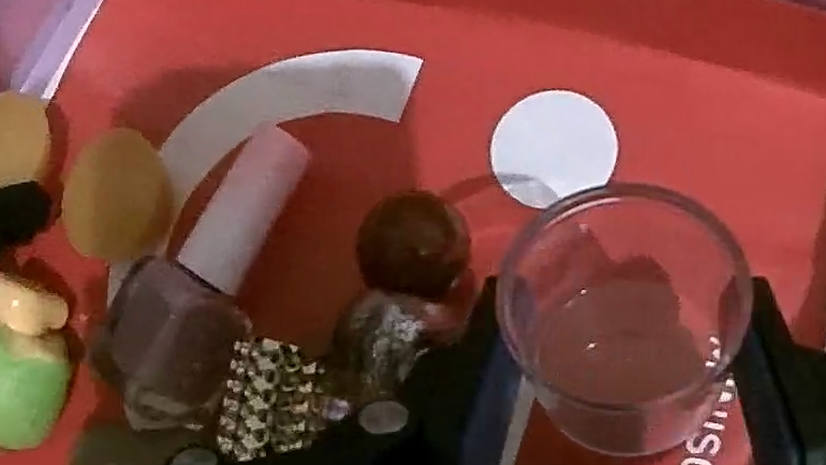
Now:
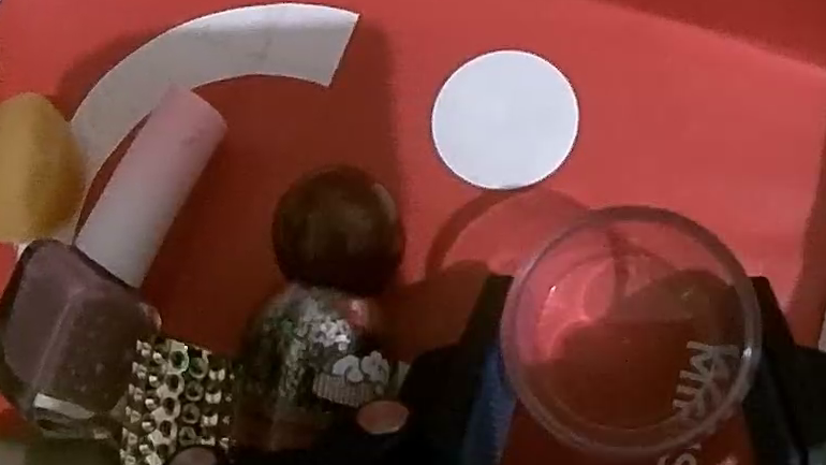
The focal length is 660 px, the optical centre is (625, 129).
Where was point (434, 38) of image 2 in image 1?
[490, 79]
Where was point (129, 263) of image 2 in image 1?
[225, 274]
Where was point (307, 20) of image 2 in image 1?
[376, 65]
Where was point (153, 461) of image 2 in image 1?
[250, 443]
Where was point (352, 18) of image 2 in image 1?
[416, 63]
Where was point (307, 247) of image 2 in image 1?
[388, 259]
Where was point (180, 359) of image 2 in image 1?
[276, 355]
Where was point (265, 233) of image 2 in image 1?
[344, 249]
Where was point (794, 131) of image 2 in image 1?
[804, 155]
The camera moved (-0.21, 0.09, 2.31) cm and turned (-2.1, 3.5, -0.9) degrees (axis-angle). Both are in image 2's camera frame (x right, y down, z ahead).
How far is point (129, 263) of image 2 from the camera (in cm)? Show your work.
In image 1: (225, 274)
Lens distortion: too large to triangulate
Estimated depth ≈ 10.0 cm
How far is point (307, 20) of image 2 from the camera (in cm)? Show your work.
In image 1: (376, 65)
Lens distortion: too large to triangulate
Estimated depth ≈ 14.7 cm
